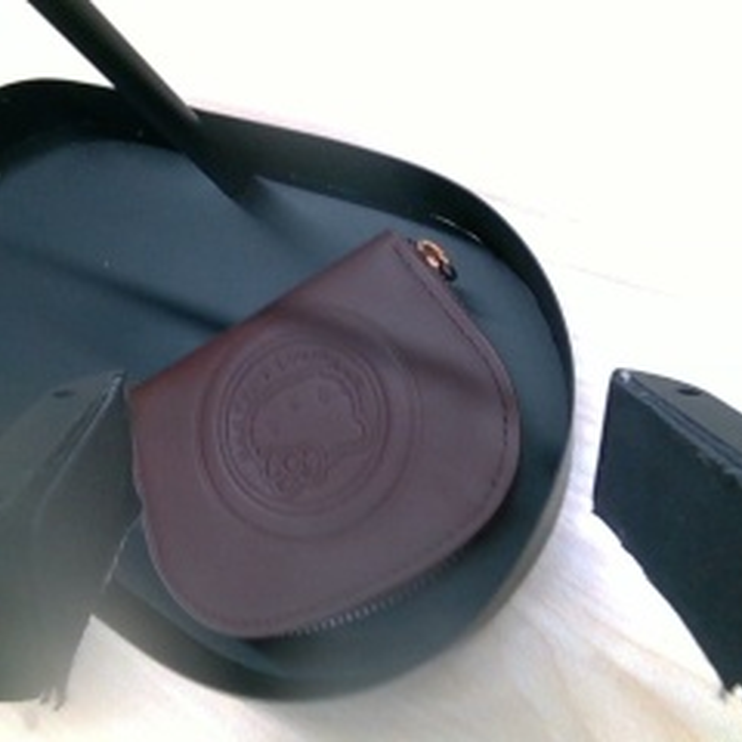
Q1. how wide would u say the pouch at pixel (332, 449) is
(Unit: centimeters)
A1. 10.6 centimeters

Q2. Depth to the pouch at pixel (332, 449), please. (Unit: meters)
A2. 0.172 meters

